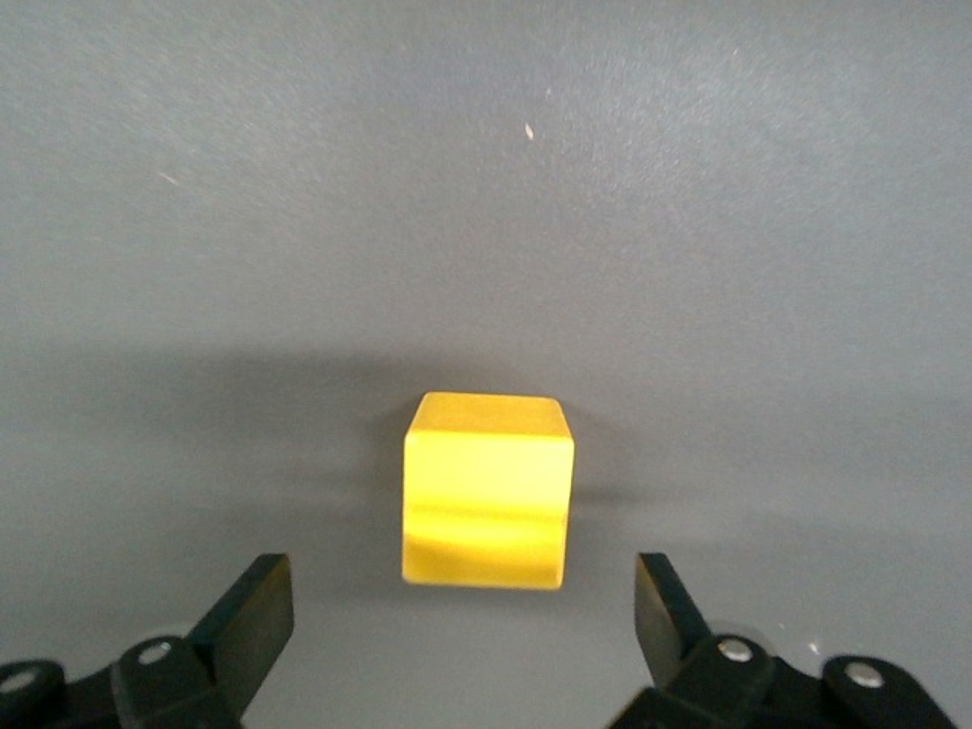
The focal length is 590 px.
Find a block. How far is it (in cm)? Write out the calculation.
Pixel: (488, 456)
Opposite edges: (404, 486), (569, 495)
Size in pixels = sqrt((569 - 404)^2 + (495 - 486)^2) = 165 px
Actual size ≈ 4.6 cm
Distance = focal length * actual size / size in pixels = 590 * 4.6 / 165 = 16.4 cm
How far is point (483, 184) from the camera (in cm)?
20.8
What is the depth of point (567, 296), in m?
0.216
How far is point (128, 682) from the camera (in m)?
0.097
